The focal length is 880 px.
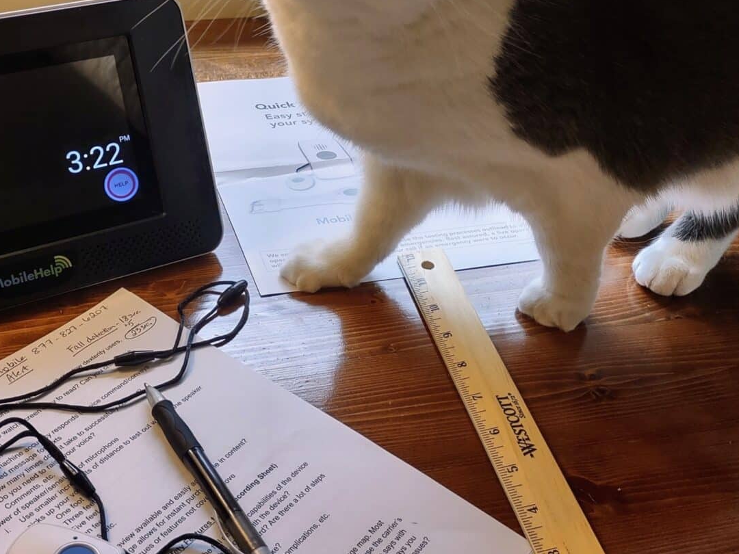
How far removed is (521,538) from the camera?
2.02 ft

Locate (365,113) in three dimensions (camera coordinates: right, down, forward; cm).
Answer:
(0, -13, 71)

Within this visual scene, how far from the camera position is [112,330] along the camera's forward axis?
74 cm

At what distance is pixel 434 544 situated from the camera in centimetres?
61

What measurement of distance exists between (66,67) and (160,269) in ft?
0.67

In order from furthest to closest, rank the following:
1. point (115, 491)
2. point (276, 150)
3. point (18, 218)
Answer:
point (276, 150) > point (18, 218) > point (115, 491)

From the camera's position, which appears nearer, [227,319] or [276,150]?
[227,319]

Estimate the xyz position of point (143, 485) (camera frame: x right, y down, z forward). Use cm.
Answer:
(-16, 15, 61)

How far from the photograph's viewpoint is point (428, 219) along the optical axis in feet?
3.07

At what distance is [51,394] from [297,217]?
0.34 meters

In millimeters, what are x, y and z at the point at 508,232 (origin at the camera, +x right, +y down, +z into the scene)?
(142, -48, 935)

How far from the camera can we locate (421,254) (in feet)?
2.88

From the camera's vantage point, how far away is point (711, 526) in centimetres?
65

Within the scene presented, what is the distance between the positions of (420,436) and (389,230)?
218 millimetres

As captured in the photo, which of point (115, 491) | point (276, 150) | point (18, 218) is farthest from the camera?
point (276, 150)

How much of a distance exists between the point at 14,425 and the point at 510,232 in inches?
21.0

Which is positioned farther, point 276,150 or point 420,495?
point 276,150

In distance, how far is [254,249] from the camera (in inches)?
33.7

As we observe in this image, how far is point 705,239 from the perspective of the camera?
0.88 metres

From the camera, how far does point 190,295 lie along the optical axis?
79 cm

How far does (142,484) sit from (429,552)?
203 millimetres

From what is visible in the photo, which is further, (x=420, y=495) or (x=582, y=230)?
(x=582, y=230)

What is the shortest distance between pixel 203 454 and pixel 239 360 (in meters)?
0.12
